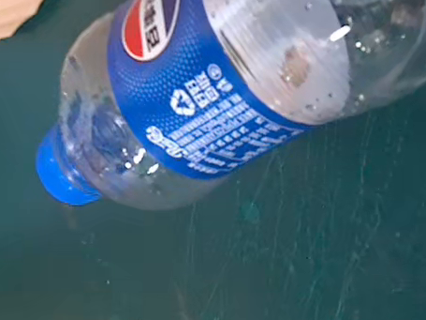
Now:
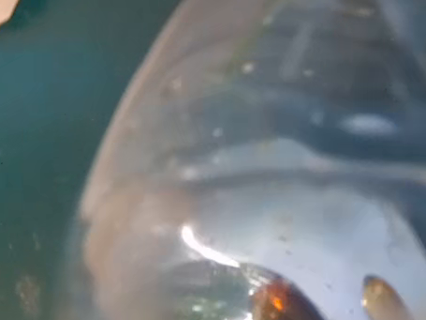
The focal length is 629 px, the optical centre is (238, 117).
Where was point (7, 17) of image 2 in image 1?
out of view
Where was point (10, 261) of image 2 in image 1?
hidden
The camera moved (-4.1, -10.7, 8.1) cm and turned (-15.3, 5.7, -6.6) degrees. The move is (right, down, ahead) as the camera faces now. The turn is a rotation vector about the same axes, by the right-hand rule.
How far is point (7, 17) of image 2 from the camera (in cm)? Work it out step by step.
Same point in image 1: out of view, so can't triangulate
Depth by eye ≈ 16.7 cm
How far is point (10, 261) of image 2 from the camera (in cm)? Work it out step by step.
Same point in image 1: hidden, so can't triangulate
Depth by eye ≈ 20.3 cm
